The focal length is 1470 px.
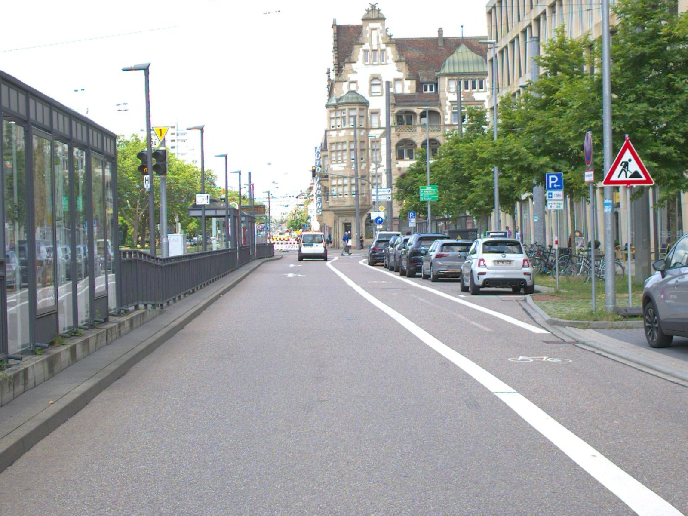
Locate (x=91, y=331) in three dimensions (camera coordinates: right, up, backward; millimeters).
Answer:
(-2918, -841, -16959)

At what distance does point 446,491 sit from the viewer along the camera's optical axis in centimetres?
890

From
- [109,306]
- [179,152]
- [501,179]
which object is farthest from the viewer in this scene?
[501,179]

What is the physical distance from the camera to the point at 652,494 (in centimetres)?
888

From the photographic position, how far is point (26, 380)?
12.4 m

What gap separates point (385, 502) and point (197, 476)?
1.38 meters

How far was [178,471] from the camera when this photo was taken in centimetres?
945

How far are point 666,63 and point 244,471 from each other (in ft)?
90.2

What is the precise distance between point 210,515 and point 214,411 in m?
4.89

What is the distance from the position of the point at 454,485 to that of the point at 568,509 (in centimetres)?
96

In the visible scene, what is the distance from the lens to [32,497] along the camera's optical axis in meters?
8.56

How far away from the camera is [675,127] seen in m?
36.1

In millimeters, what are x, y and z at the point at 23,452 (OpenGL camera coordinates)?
(-2137, -1287, -9780)

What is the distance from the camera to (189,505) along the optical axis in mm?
8400

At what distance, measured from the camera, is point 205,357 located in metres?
18.4

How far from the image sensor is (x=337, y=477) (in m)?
9.31

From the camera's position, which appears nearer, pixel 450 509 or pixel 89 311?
pixel 450 509

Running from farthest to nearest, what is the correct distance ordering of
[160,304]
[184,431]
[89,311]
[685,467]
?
[160,304] → [89,311] → [184,431] → [685,467]

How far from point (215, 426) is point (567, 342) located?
11178 millimetres

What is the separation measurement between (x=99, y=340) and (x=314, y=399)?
12.3 ft

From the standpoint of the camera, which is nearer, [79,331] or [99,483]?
[99,483]

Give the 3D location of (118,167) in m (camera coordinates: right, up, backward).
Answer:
(-3.01, 1.20, -19.66)

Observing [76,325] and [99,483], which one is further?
[76,325]
